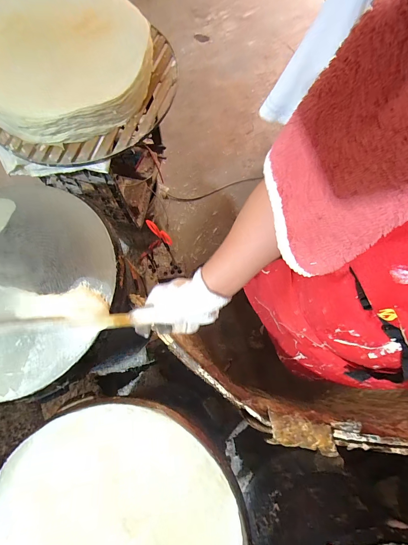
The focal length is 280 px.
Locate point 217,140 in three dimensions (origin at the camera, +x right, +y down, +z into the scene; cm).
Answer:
(7.8, -78.5, 167.1)

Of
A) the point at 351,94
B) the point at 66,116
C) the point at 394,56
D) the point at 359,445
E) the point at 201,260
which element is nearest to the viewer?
the point at 394,56

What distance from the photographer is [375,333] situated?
13.70 inches

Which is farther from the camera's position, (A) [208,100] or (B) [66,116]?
(A) [208,100]

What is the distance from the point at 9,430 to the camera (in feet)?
2.41

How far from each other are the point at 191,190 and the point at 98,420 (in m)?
1.33

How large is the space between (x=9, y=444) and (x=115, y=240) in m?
0.65

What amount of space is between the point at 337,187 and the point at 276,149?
0.07 metres

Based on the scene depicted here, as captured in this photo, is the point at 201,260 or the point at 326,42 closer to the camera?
the point at 326,42

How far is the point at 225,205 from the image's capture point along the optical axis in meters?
1.54

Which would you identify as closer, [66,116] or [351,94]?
[351,94]

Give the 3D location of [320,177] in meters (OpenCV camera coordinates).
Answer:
(0.084, -0.068, 0.201)

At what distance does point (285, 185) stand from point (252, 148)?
1592 mm

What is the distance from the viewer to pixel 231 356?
4.061ft

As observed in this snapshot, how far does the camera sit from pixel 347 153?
181mm

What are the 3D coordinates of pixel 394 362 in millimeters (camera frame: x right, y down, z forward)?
(242, 114, 353)

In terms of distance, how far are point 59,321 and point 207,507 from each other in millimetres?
349

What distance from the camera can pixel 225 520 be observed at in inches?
14.51

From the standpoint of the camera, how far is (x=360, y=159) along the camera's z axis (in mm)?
173

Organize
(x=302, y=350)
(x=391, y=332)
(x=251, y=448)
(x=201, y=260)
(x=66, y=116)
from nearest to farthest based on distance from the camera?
(x=391, y=332)
(x=66, y=116)
(x=302, y=350)
(x=251, y=448)
(x=201, y=260)

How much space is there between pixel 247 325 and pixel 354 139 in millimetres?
1103

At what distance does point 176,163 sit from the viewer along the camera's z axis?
1.61m

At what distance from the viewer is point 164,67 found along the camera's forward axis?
0.68 metres
